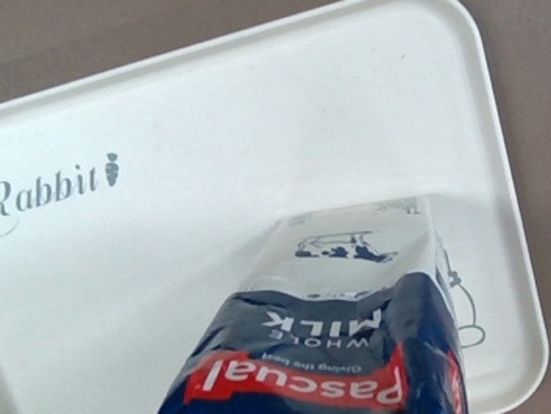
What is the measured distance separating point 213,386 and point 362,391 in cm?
3.3

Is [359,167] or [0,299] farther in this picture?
[0,299]

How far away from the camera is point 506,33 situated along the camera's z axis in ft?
0.913

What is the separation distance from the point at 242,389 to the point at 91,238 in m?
0.212

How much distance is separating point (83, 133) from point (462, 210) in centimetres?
19.2

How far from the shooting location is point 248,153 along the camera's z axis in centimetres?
30.4

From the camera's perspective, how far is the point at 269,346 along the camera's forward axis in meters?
0.152

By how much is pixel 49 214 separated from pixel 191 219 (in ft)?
0.243

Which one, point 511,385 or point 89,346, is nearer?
point 511,385

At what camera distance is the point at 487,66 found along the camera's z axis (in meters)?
0.282

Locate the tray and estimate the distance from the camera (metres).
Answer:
[169, 253], 0.319 metres

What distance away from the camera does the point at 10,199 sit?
0.330 meters

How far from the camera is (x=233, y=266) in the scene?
1.033 feet

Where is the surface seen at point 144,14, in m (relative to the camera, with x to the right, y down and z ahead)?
(-0.062, -0.093, 0.308)

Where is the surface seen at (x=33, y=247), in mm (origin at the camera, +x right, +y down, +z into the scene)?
(-124, 22, 332)

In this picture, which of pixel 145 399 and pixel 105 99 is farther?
pixel 145 399

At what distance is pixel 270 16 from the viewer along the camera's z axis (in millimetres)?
297

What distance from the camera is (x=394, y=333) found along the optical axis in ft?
0.518
